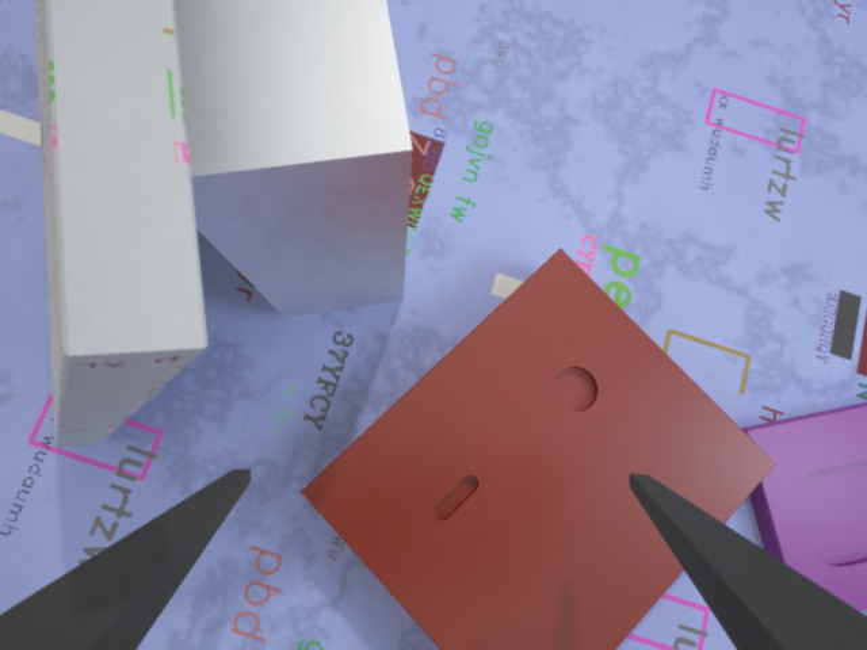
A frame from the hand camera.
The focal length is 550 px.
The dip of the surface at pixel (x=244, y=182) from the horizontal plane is 90 degrees.
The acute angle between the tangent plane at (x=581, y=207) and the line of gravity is 90 degrees.
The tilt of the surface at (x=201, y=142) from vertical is 90 degrees.
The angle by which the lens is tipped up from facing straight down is 12 degrees.
